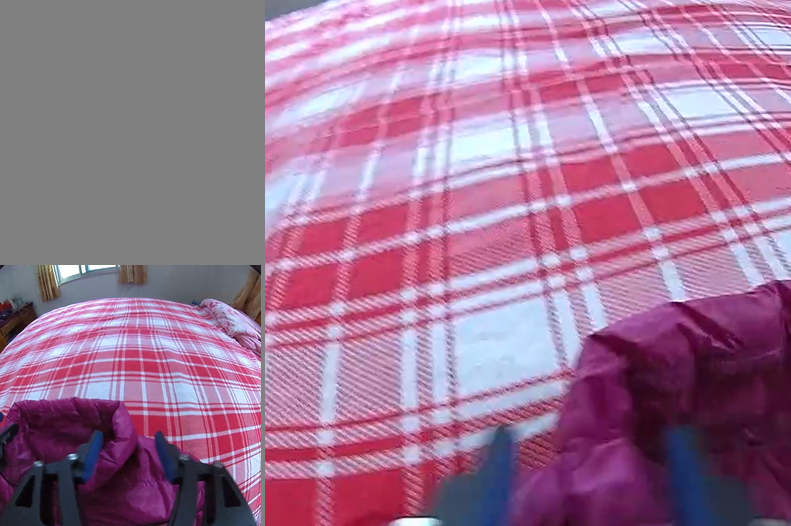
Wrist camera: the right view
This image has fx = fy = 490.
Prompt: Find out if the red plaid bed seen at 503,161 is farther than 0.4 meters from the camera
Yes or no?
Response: No.

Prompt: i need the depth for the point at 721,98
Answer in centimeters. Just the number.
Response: 35.3

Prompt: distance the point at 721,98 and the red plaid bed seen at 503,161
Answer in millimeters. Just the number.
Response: 184

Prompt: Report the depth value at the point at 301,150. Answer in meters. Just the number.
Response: 0.379

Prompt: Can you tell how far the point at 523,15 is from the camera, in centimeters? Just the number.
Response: 57.9

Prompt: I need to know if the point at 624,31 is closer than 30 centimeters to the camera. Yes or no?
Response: No.

